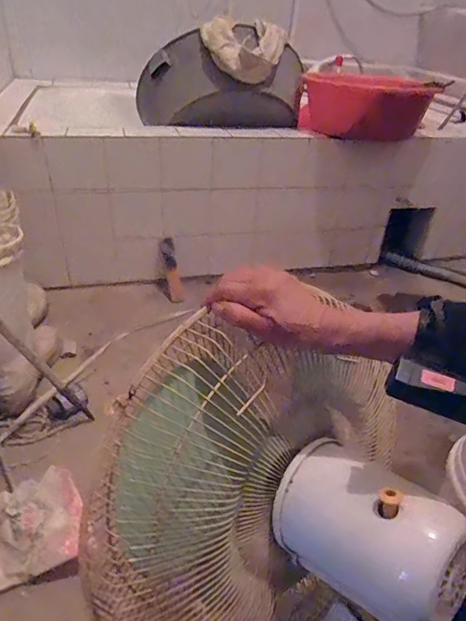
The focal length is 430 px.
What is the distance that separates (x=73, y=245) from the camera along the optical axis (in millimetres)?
1309

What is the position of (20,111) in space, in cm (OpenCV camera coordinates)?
(-76.4, -71.3, 156.6)

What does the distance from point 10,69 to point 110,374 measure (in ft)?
4.144

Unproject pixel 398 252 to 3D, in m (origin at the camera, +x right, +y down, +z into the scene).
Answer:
(0.634, -0.221, 1.637)

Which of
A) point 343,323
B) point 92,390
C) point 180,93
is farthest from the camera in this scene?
point 180,93

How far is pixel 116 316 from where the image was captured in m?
1.273

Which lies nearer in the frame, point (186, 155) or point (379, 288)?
point (186, 155)

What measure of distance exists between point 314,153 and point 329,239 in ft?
1.046

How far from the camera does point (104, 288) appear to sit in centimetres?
136.9

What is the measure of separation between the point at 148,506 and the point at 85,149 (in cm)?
103.3

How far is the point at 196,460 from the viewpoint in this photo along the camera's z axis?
0.411m

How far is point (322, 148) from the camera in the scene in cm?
132.4

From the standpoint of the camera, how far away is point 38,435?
2.937 ft

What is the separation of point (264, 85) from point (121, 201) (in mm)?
534

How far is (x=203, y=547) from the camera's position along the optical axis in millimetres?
401

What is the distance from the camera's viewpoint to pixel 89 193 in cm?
124.3

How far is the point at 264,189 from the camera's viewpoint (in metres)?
1.384

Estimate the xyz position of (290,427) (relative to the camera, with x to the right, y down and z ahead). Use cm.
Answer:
(6.4, 13.0, 47.6)

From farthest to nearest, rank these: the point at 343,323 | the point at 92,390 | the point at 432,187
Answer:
the point at 432,187 → the point at 92,390 → the point at 343,323

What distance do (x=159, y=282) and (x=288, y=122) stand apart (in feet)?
2.186

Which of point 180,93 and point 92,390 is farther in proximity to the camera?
point 180,93

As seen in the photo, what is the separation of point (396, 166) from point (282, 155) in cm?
40.6

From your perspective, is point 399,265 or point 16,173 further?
point 399,265
